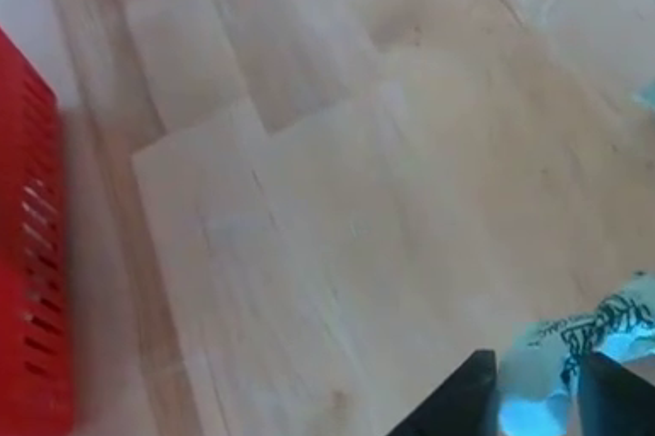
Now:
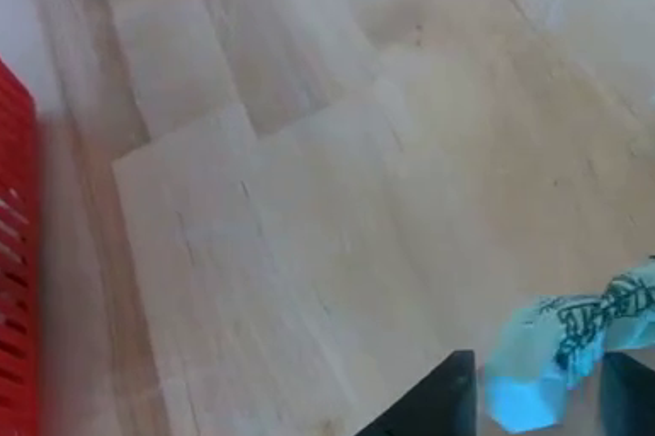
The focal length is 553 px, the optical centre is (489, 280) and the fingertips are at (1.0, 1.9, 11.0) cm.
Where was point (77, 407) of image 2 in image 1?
[107, 378]
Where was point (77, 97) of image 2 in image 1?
[94, 92]
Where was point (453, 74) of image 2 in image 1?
[450, 73]
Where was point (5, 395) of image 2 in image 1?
[44, 367]
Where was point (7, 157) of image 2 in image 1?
[36, 150]
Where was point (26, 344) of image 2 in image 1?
[59, 322]
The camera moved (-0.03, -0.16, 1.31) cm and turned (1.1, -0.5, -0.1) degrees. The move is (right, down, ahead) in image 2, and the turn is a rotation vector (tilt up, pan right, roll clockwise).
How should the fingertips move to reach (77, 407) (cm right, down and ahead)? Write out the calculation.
Same point in image 1: (107, 378)
Lens distortion: small
With the camera's turn undone = (107, 378) rotated by (-1.1, 0.5, 0.1) degrees = (113, 388)
Shift in x = 113 - 77 = 36 px
Pixels from centre = 113 - 489 = -376 px
Depth = (focal length * move right - pixels from centre * move ahead) / shift = (553 * (-0.03) - (-376) * 1.31) / 36 = (-16.59 - (-492.56)) / 36 = 475.97 / 36 = 13.2 cm
Right of the camera ~ -10.0 cm
Down from the camera ~ 3.1 cm
From the fingertips = (right, down, depth) - fingertips = (-10.0, 3.1, 13.2) - (1.0, 1.9, 11.0) = (-11.0, 1.2, 2.2) cm
Would closing now pinch that exact spot? no
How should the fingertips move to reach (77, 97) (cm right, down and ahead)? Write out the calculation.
Same point in image 1: (94, 92)
Lens distortion: small
With the camera's turn undone = (94, 92) rotated by (-1.1, 0.5, 0.1) degrees = (104, 104)
Shift in x = 104 - 77 = 27 px
Pixels from centre = 104 - 489 = -385 px
Depth = (focal length * move right - pixels from centre * move ahead) / shift = (553 * (-0.03) - (-385) * 1.31) / 27 = (-16.59 - (-504.35)) / 27 = 487.76 / 27 = 18.1 cm
Right of the camera ~ -13.7 cm
Down from the camera ~ -6.0 cm
From the fingertips = (right, down, depth) - fingertips = (-13.7, -6.0, 18.1) - (1.0, 1.9, 11.0) = (-14.7, -7.9, 7.1) cm
Would closing now pinch that exact spot? no
